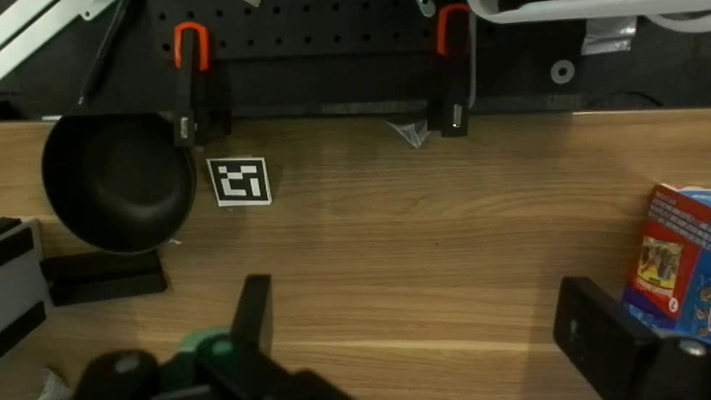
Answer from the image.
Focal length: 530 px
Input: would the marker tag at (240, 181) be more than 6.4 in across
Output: No.
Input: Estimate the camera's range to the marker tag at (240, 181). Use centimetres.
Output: It's about 62.1 cm away.
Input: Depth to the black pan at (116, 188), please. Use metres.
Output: Roughly 0.651 m.
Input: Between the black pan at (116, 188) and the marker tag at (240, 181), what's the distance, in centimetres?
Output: About 15.9 cm.
